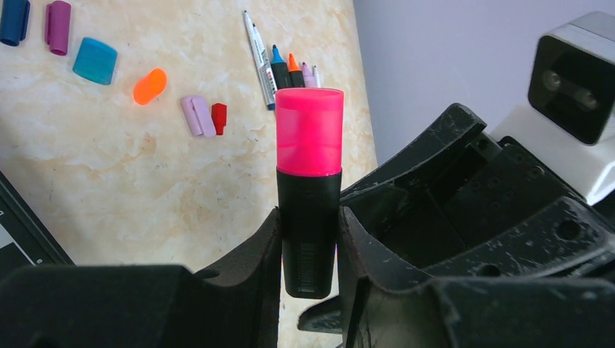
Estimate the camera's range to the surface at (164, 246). about 286 millimetres
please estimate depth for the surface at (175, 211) about 299 millimetres
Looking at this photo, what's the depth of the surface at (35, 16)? about 240 millimetres
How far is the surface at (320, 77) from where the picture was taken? about 514 millimetres
